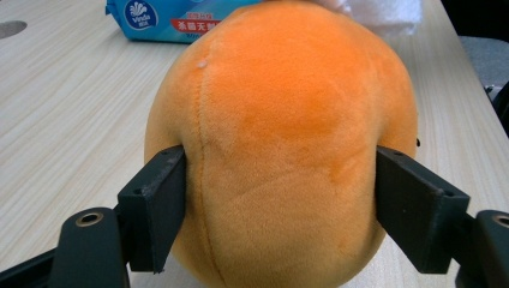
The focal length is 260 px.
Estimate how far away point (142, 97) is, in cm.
22.1
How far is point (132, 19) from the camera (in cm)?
25.6
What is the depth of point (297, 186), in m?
0.068
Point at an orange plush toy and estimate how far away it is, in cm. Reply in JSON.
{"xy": [283, 99], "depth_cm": 6.9}
